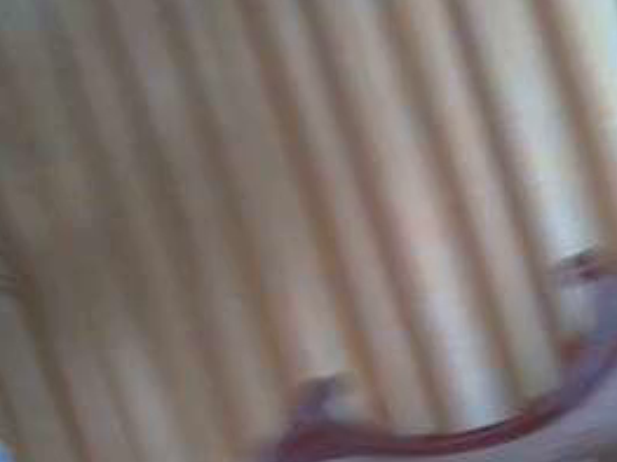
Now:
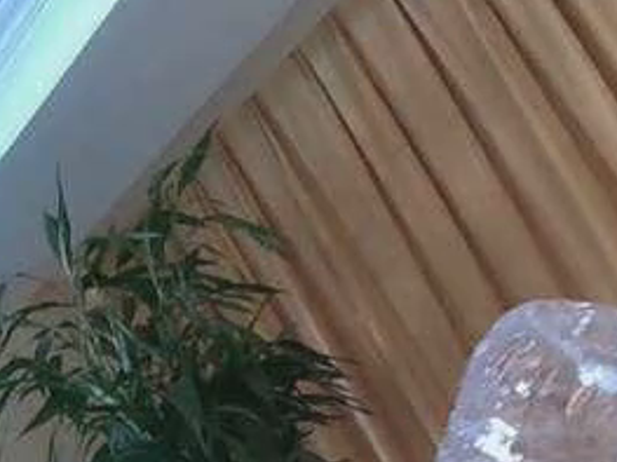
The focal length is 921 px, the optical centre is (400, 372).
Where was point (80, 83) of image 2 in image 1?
out of view
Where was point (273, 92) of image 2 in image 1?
out of view
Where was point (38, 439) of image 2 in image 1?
out of view
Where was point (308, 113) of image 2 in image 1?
out of view
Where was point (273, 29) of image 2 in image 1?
out of view
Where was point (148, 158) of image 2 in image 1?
out of view
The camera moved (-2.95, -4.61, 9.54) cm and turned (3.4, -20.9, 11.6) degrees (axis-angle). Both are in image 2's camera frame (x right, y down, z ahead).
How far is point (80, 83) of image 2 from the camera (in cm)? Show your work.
Match in image 1: out of view, so can't triangulate
Depth ~ 212.3 cm
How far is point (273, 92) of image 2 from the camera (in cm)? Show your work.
Match in image 1: out of view, so can't triangulate
Depth ~ 272.0 cm
